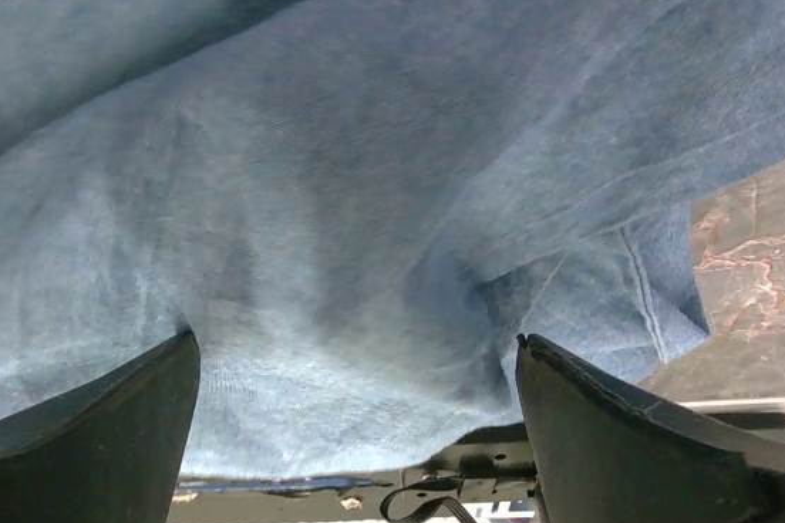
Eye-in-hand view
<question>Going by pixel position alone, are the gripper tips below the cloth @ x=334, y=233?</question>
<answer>yes</answer>
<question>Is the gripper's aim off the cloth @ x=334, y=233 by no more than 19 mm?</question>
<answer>no</answer>
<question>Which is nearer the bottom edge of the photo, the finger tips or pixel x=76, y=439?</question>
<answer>pixel x=76, y=439</answer>
